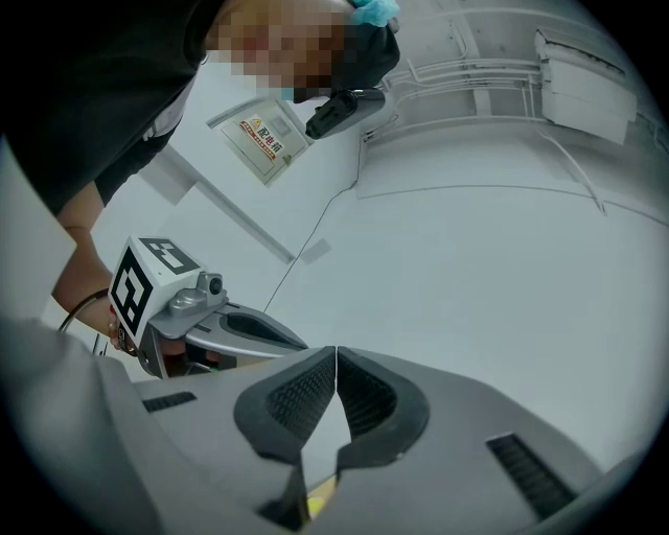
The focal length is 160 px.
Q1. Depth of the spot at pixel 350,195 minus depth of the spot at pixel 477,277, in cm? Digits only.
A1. 69

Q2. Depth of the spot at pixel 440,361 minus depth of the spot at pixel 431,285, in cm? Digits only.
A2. -15

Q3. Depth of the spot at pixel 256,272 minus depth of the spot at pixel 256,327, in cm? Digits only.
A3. 67

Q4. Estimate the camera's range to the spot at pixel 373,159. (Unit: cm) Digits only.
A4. 143

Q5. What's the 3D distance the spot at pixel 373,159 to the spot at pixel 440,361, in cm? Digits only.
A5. 176

